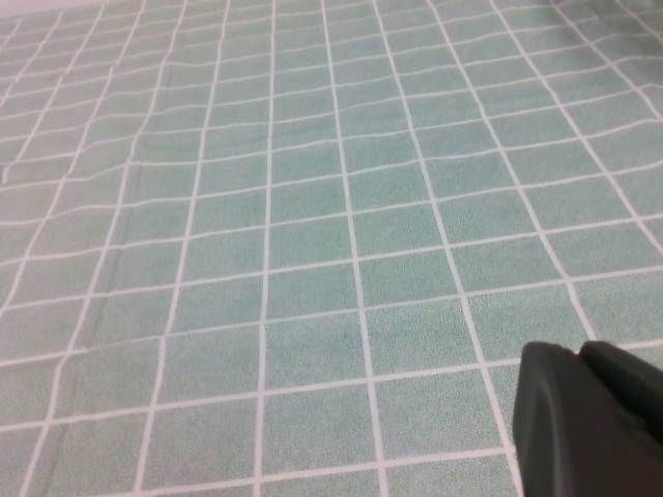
Is the distance from the camera to the spot at pixel (119, 126) smaller than the distance from the camera to the spot at pixel (233, 462)? Yes or no?
=> no
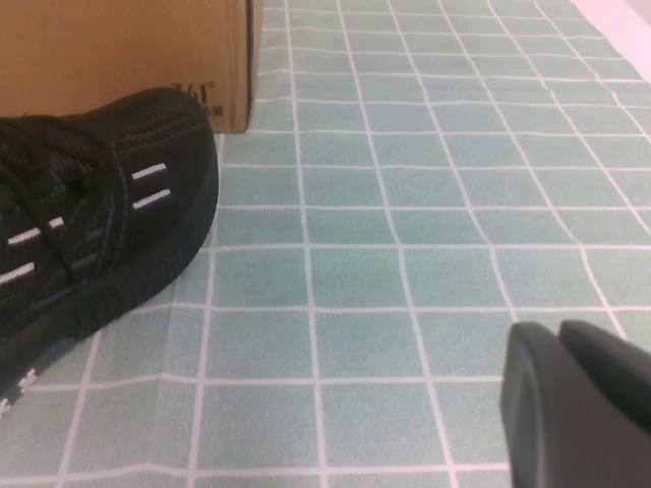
Is the distance from the camera to the spot at pixel (193, 453) smaller than the distance from the camera to the spot at pixel (28, 69)? Yes or no?
=> yes
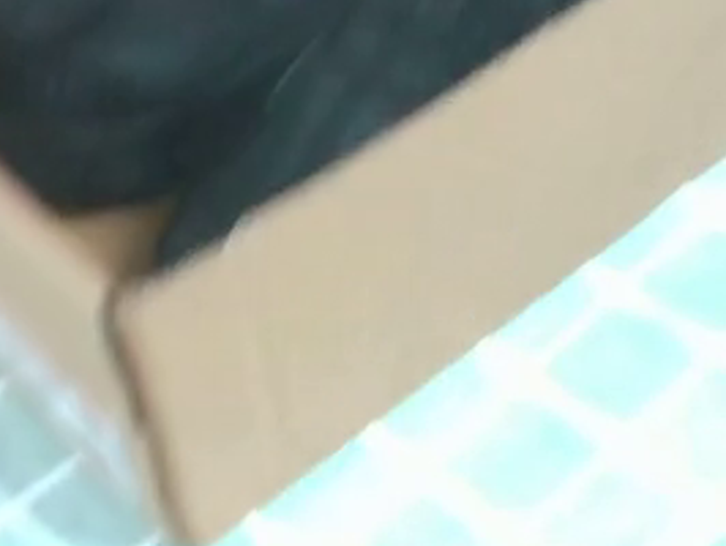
Is the distance from the camera to the spot at pixel (498, 39) smaller than the distance from the camera to the spot at pixel (15, 252)? Yes or no?
=> no
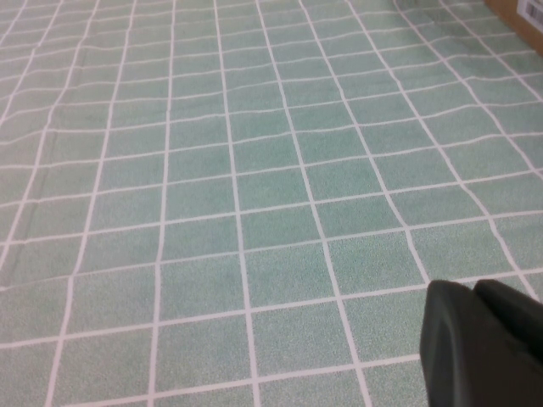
Is the distance from the camera to the spot at pixel (173, 143) smaller than the distance from the camera to the spot at pixel (41, 360)? Yes or no?
=> no
